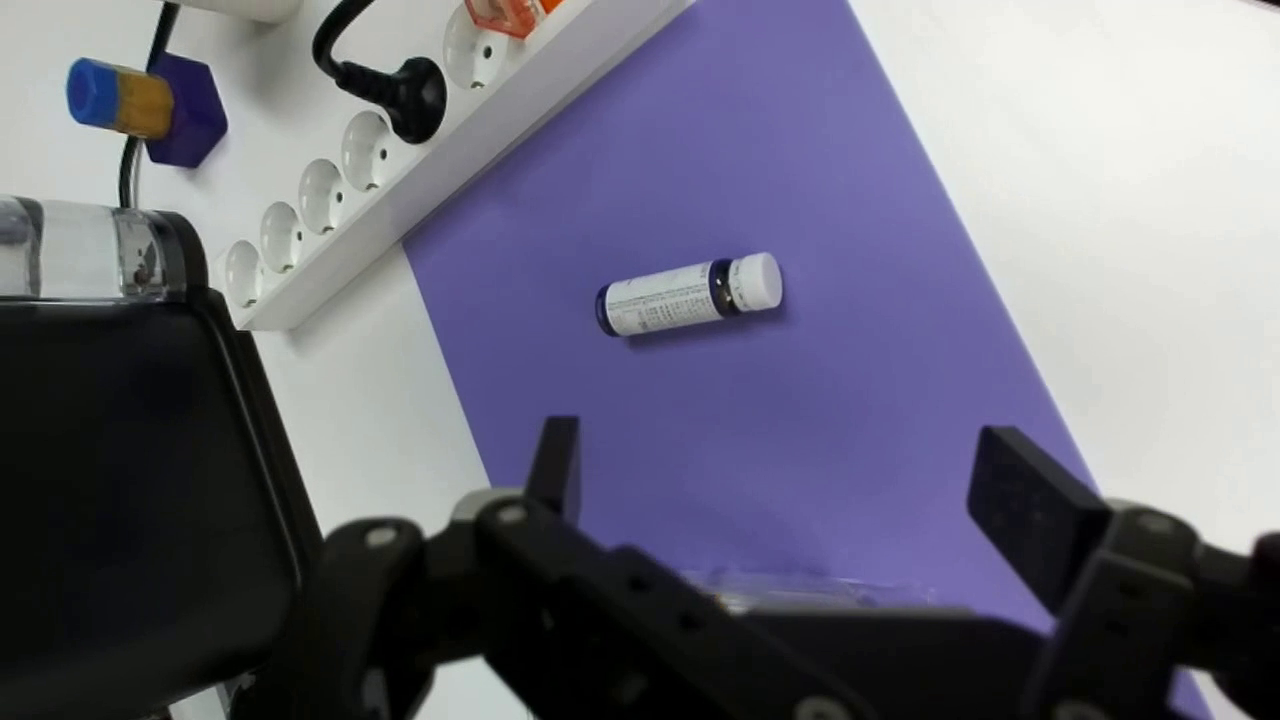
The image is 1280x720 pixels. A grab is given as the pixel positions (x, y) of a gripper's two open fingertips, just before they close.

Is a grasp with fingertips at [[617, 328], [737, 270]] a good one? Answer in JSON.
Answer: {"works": false, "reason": "finger_hits_object"}

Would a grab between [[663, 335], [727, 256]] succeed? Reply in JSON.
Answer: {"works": false, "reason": "too_narrow"}

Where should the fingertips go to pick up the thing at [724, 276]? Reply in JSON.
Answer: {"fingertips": [[686, 244], [701, 349]]}

